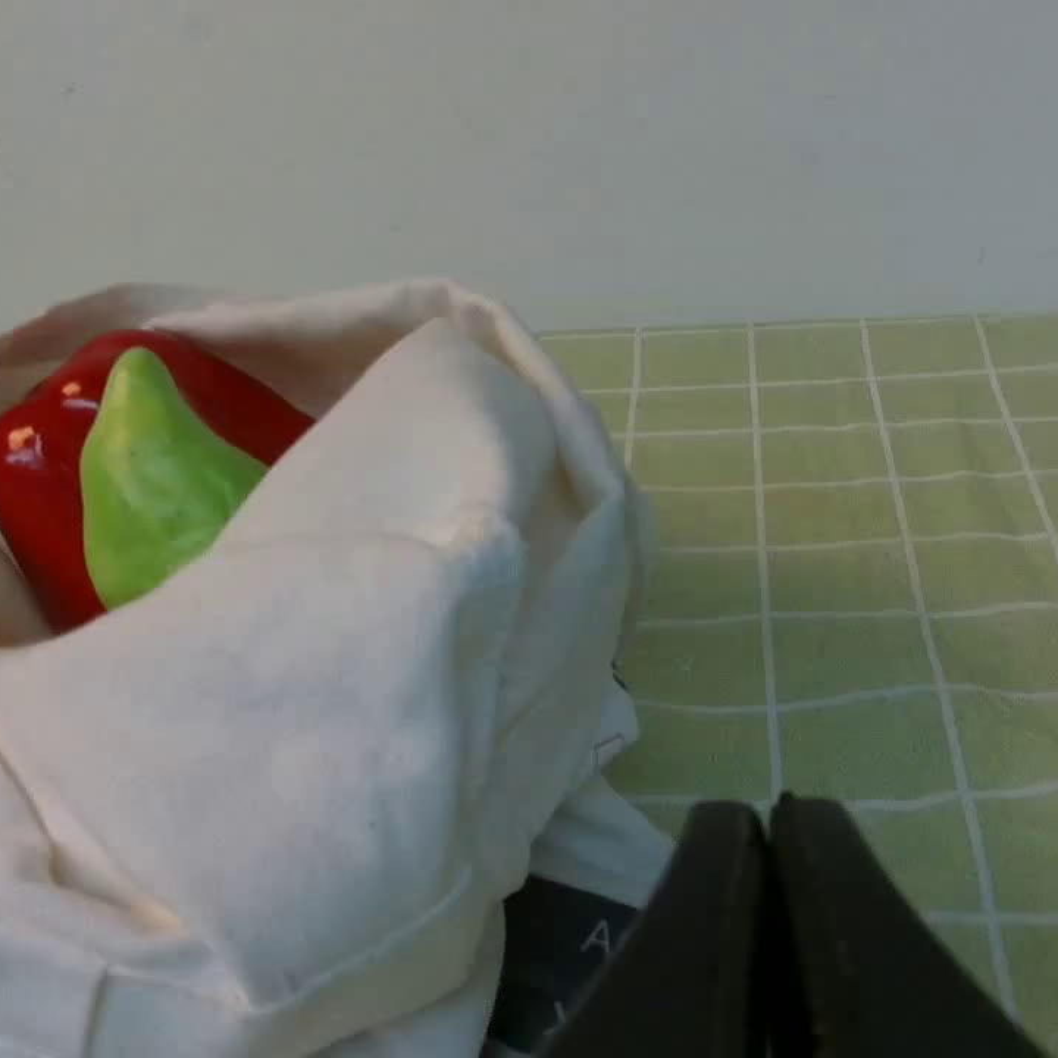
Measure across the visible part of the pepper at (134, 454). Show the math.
Actual size ≈ 6.8 cm
Opposite edges: (13, 556), (238, 368)
Size in pixels = √((238 − 13)² + (556 − 368)²) = 293 px
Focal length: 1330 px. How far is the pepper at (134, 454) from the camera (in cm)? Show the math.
Depth = focal length × actual size ÷ size in pixels = 1330 × 6.8 ÷ 293 = 30.9 cm
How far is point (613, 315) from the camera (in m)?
0.586
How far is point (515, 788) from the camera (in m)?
0.237
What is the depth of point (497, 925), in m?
0.246
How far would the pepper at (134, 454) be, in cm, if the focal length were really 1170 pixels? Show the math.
Depth = focal length × actual size ÷ size in pixels = 1170 × 6.8 ÷ 293 = 27.2 cm
